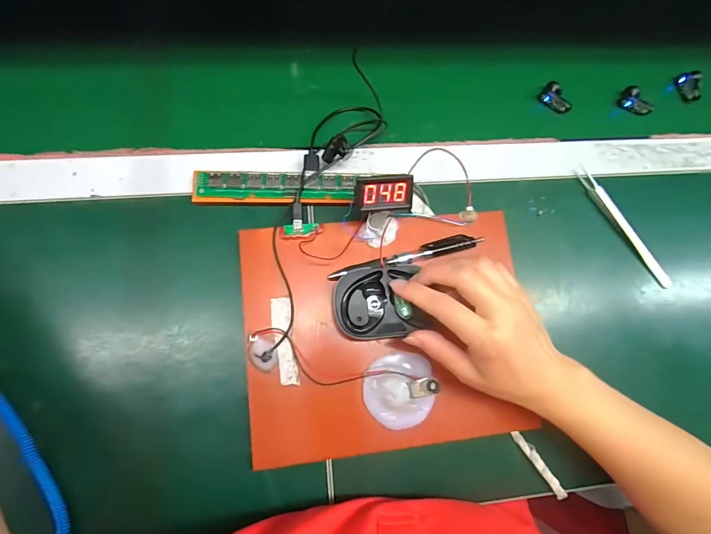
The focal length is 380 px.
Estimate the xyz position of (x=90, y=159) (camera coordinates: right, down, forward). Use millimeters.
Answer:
(-245, -100, 353)

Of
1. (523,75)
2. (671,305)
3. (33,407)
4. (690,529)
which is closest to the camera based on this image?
(690,529)

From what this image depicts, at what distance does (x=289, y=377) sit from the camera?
32.4cm

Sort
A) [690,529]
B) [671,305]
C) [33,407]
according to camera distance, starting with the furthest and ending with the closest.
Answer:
[671,305] > [33,407] > [690,529]

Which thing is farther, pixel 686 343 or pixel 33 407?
pixel 686 343

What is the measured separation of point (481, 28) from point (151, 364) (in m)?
0.56

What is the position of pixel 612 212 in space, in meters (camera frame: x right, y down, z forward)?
(0.263, -0.055, 0.389)

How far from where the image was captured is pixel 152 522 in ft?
1.00

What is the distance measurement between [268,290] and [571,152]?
345 mm

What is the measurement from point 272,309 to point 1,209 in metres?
0.24

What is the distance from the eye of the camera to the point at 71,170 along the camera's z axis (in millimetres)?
350

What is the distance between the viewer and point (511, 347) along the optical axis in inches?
10.71

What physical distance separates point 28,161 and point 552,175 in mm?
505

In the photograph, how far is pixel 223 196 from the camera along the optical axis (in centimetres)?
35.0

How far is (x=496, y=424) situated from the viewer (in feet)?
1.13

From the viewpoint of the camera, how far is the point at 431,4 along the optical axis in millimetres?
485

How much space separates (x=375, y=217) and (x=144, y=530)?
317mm

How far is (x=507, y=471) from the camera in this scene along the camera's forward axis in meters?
0.34

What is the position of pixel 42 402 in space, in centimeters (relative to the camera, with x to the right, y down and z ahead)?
(-25.6, 11.1, 31.1)

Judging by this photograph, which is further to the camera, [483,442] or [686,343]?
[686,343]

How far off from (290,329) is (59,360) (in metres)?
0.19

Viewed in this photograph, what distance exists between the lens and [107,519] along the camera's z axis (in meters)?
0.30

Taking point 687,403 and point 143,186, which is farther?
point 687,403
